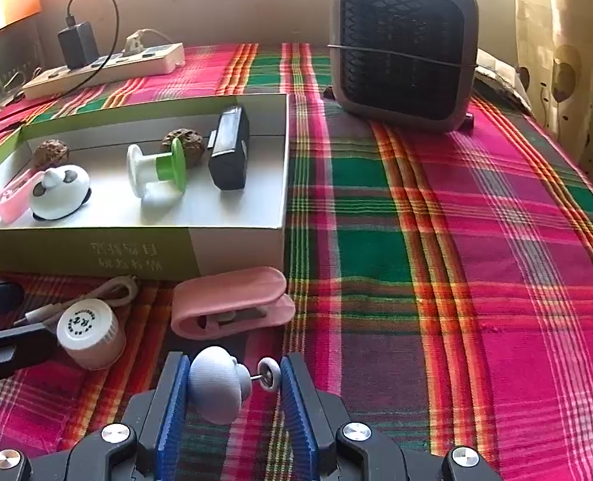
For this image, determine the depth of pixel (254, 468). Measure in cm. No need to be exact.
roughly 11 cm

For this image, determine the depth of pixel (389, 383). Measure in cm. No need to be exact.
roughly 13 cm

For this image, determine the depth of pixel (60, 64). Measure in cm. No need to be exact.
roughly 56 cm

For this image, determine the depth of pixel (286, 369). Measure in cm. No need to be exact.
roughly 11 cm

For this image, determine the depth of pixel (196, 335). Measure in cm. No need to be exact.
roughly 14 cm

For this image, determine the depth of pixel (238, 291). Measure in cm. No need to be exact.
roughly 14 cm

How far into the scene is pixel (411, 454), counting from the camera? Measure in cm. No need to be exact.
roughly 7 cm

